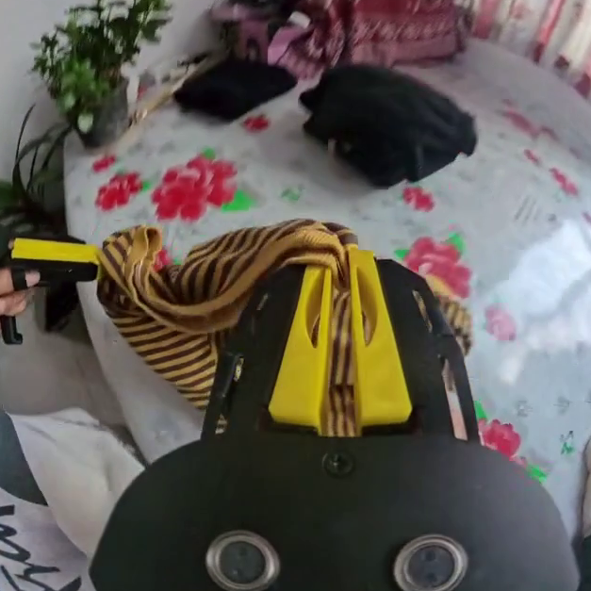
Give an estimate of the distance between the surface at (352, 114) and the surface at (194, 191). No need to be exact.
approx 0.43 metres

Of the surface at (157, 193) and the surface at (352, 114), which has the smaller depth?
The surface at (352, 114) sits closer.

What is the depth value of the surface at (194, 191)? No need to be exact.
I'd estimate 0.62 metres.

